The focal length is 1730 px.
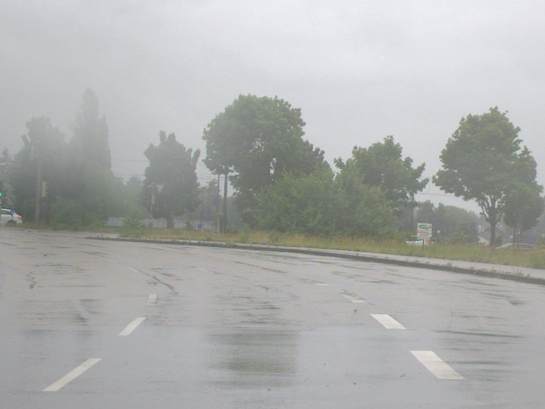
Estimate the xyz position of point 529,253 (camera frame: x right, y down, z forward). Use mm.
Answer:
(8028, 1521, 53970)

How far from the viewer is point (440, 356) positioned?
18173 millimetres

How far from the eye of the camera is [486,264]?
48337 mm

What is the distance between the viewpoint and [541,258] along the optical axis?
50.1 m

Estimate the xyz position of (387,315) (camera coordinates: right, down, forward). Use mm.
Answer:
(1603, 1538, 24097)

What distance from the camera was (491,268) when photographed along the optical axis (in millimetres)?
47394

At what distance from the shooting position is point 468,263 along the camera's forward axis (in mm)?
49638

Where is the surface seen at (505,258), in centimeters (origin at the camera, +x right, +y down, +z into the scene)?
(713, 163, 5281)

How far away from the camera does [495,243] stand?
5816 centimetres

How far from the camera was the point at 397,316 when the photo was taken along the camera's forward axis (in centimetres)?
2373

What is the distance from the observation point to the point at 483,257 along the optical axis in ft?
179

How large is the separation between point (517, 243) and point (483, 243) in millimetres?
2943

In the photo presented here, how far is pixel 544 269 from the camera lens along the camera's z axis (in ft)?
143
